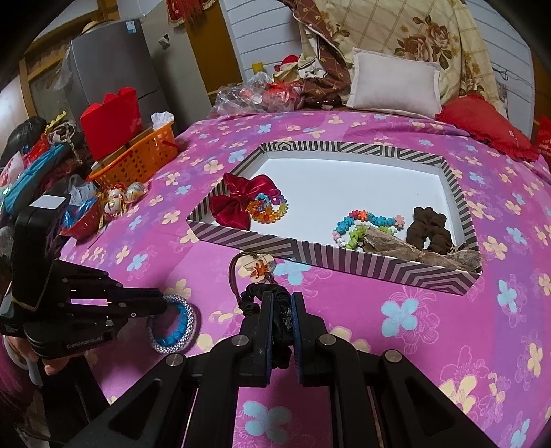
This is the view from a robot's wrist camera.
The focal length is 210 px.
Operator: Tell me the distance from the camera to the point at (x=384, y=337). I need it in cm. Use a full sentence.
Robot: Looking through the camera, the point at (x=384, y=337) is about 15 cm away.
Operator: Tell me the distance from the camera to the point at (x=201, y=348). I need it in cm. Use a full sentence.
Robot: Looking through the camera, the point at (x=201, y=348) is about 17 cm away.
Operator: Tell me the distance from the camera to the point at (x=262, y=155). I need it in cm. Use a full sentence.
Robot: Looking through the camera, the point at (x=262, y=155) is about 38 cm away.
Operator: Tell me the distance from the camera to the point at (x=423, y=221). I need it in cm. Use a full sentence.
Robot: Looking through the camera, the point at (x=423, y=221) is about 19 cm away.
Operator: Tell me the distance from the camera to the point at (x=107, y=298). I need it in cm. Use a full sentence.
Robot: Looking through the camera, the point at (x=107, y=298) is about 15 cm away.
Operator: Tell me the distance from the camera to the point at (x=352, y=217). I need it in cm. Use a full sentence.
Robot: Looking through the camera, the point at (x=352, y=217) is about 23 cm away.
